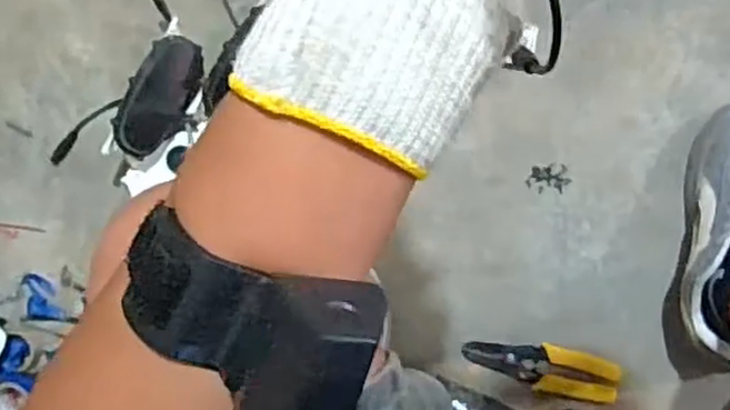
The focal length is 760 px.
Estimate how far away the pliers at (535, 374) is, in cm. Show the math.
Edge pixels: (462, 356), (623, 383)
Physical size across the line of sight ≈ 17.2 cm
Apparent size = √((623 - 462)² + (383 - 356)²) = 163 px
Distance from the camera = focal length × physical size / apparent size = 760 × 17.2 / 163 = 80.2 cm
